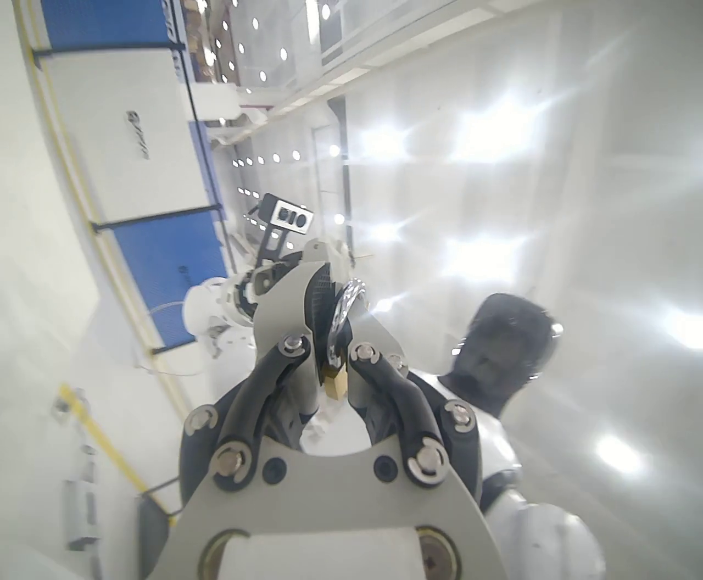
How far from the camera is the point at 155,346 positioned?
307.9 centimetres

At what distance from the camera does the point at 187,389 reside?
3474mm

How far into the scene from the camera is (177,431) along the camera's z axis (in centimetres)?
310.8

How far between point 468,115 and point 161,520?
19.729ft

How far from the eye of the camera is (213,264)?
300.6 cm

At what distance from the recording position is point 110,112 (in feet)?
6.890

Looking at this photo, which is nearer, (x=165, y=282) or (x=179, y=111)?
(x=179, y=111)

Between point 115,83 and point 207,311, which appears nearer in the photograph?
point 207,311

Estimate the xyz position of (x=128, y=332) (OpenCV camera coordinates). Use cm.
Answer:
(-219.5, 43.9, 262.0)

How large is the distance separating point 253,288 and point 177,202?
290.6 centimetres

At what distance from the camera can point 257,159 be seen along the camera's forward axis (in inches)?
372.69

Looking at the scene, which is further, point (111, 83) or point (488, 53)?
point (488, 53)

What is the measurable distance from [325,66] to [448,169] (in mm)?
3969

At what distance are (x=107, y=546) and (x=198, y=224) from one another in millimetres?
2581

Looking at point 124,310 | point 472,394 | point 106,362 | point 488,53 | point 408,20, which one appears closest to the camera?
point 472,394

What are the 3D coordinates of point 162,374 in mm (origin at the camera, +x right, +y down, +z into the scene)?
(-2283, 1074, 3260)

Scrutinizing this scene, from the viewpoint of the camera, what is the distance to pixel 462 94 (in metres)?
4.079

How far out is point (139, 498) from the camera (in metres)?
1.591

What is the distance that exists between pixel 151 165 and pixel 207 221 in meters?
0.694

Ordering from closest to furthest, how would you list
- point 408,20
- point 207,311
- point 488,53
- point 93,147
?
1. point 207,311
2. point 93,147
3. point 488,53
4. point 408,20

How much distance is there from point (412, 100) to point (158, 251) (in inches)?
198.26

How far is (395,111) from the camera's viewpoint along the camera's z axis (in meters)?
5.215

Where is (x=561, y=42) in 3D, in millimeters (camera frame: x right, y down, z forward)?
(2636, -2976, 2768)
